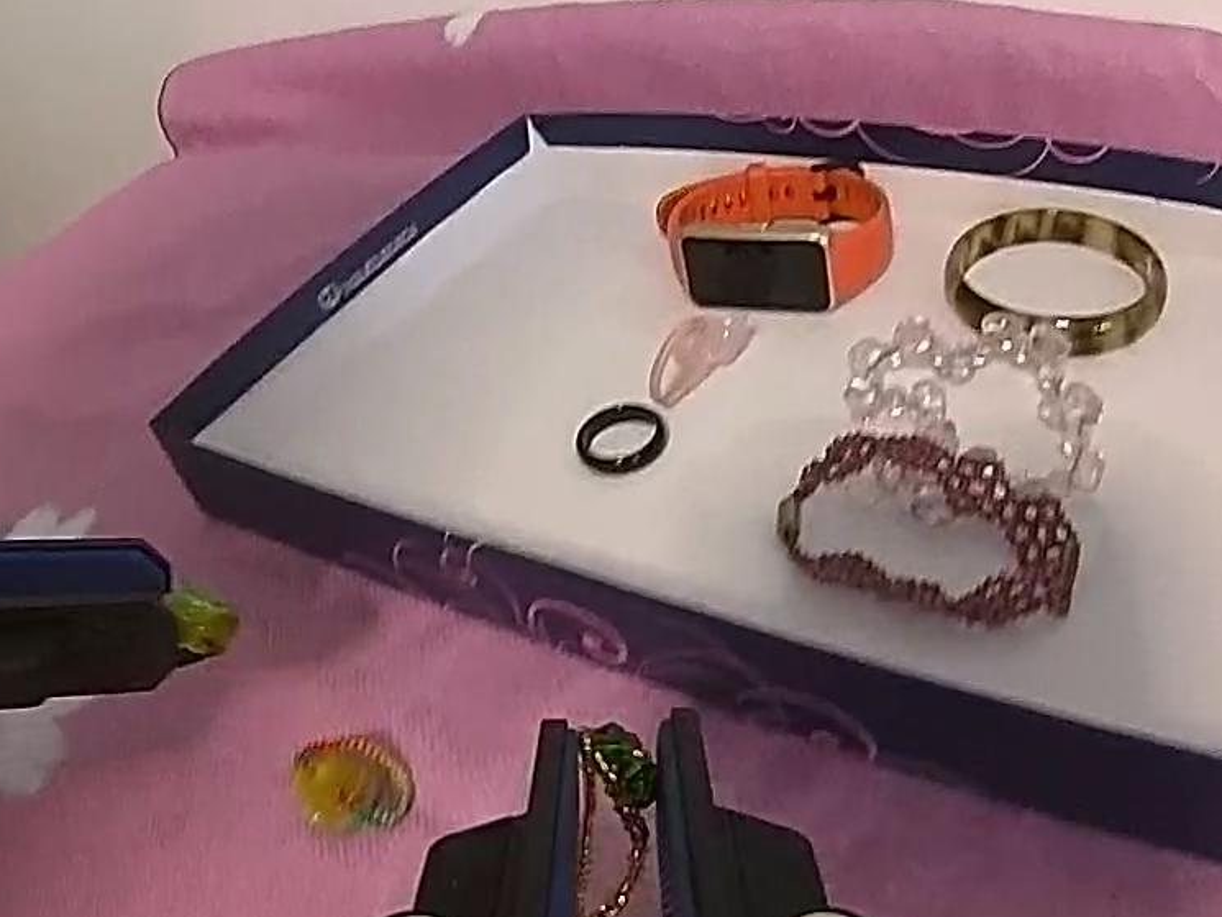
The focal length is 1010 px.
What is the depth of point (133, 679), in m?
0.158
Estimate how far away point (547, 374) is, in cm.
27.6
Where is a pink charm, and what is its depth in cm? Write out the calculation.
Pixel: (699, 348)
Edges: (649, 385), (741, 315)
Size in the image = sqrt((741 - 649)^2 + (385 - 315)^2) = 116 px
Actual size: about 3.0 cm
Distance = focal length * actual size / size in the image = 1010 * 3.0 / 116 = 26.1 cm
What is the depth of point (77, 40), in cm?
66.4
